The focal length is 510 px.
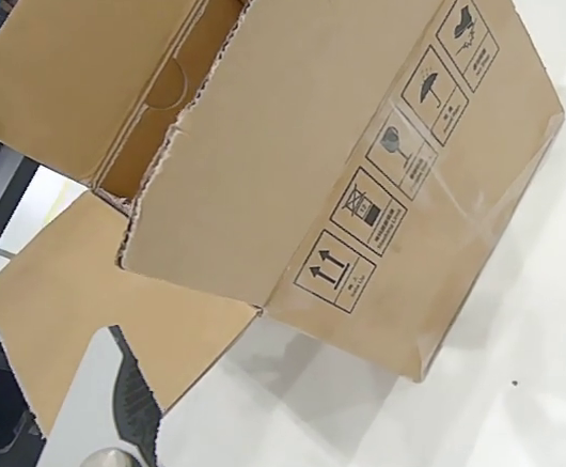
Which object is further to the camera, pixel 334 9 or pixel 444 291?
pixel 444 291

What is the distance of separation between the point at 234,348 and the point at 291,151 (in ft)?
1.130

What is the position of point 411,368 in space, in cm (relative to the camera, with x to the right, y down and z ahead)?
(8.5, 9.8, 35.0)

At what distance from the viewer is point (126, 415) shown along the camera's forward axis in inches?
3.87

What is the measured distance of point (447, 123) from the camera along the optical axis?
0.297 meters

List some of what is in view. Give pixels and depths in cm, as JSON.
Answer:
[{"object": "box", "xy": [379, 62], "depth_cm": 24.3}]

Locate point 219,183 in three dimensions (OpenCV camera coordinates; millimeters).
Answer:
(-24, -16, 202)

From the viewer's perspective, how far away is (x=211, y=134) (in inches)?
7.36

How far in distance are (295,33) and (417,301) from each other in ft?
0.651

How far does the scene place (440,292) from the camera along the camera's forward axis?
1.123ft

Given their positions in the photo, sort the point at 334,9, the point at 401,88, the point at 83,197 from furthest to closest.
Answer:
1. the point at 83,197
2. the point at 401,88
3. the point at 334,9

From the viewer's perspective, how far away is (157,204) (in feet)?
0.602

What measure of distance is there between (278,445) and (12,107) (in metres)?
0.365

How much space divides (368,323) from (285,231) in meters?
0.100

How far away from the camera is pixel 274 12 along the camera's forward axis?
0.183m

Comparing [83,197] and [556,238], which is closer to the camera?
[556,238]

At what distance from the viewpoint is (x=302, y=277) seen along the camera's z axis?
27.5cm

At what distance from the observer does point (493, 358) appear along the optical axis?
332 millimetres
